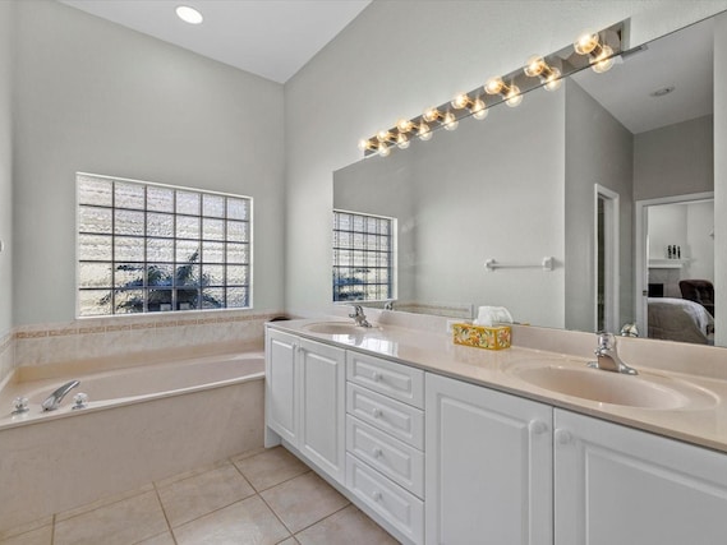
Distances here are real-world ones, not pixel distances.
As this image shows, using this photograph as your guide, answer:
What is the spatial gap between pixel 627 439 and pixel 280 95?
148 inches

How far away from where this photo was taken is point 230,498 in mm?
2013

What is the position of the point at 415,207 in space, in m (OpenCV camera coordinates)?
(0.34, -0.41, 2.23)

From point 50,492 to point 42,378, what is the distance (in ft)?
2.89

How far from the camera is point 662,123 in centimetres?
126

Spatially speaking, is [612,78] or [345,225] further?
[345,225]

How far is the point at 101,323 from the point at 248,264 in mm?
1198

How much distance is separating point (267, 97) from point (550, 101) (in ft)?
8.96

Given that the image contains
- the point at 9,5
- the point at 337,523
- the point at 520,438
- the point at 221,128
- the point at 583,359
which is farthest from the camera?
the point at 221,128

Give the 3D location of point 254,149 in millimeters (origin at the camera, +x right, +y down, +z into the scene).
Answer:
(-1010, -1153, 3380)

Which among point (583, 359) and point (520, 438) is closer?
point (520, 438)

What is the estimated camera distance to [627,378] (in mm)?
1170

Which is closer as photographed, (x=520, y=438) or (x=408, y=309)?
(x=520, y=438)

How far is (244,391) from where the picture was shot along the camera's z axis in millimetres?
2552

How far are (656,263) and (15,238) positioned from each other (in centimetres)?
351

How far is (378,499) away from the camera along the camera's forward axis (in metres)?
1.59

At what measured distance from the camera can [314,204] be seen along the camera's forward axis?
3.08 meters

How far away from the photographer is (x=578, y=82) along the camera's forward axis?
1.50 metres

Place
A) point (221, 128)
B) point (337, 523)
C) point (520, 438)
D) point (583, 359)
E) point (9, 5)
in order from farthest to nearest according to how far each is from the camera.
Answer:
point (221, 128) > point (9, 5) > point (337, 523) > point (583, 359) > point (520, 438)

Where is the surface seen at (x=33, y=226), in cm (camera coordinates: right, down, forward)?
(-217, -30, 244)

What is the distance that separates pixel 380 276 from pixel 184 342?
1779 mm

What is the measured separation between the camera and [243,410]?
2538 millimetres

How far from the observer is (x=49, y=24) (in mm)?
2508
